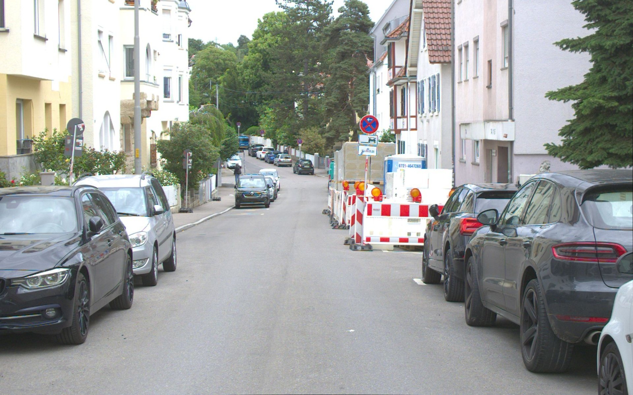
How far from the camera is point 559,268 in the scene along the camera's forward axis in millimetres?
8566

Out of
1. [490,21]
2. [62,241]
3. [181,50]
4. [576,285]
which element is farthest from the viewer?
[181,50]

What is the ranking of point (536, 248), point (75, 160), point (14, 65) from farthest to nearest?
1. point (75, 160)
2. point (14, 65)
3. point (536, 248)

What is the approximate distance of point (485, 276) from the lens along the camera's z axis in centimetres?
1141

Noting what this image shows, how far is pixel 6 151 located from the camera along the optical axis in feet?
97.7

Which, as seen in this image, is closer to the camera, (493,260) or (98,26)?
(493,260)

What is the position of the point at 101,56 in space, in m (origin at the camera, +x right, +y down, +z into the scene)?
(-7.84, -5.03, 41.60)

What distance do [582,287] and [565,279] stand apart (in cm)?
17

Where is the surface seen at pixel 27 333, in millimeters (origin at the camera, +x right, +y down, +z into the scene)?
(-2440, 1188, 9622)

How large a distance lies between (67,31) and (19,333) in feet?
89.9

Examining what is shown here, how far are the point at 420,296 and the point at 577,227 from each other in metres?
6.64

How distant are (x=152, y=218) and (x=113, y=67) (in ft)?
93.9

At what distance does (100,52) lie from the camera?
41.6 meters

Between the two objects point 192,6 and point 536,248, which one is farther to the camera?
point 192,6

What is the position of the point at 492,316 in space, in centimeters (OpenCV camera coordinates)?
(179, 123, 1138)

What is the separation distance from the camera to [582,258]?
8.35 meters

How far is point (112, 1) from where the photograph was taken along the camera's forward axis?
43.4 m

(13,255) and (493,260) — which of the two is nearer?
(13,255)

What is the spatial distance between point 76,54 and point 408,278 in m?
22.1

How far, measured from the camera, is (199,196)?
55438mm

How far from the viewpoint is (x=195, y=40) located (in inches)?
2629

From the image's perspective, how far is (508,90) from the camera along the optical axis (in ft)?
108

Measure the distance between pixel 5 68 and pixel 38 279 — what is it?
69.3 feet
